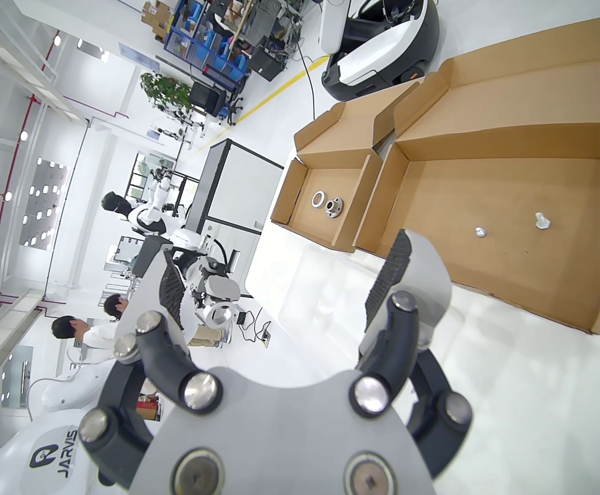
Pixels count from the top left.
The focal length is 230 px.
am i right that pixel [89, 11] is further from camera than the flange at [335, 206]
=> Yes.
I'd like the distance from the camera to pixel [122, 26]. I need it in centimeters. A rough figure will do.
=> 342 centimeters.
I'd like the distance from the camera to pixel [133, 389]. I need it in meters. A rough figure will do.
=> 0.07 meters.
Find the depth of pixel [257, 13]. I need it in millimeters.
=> 2963 millimeters.
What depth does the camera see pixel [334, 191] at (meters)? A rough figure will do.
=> 0.62 meters.
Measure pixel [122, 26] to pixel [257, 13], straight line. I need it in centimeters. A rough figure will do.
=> 241 centimeters.
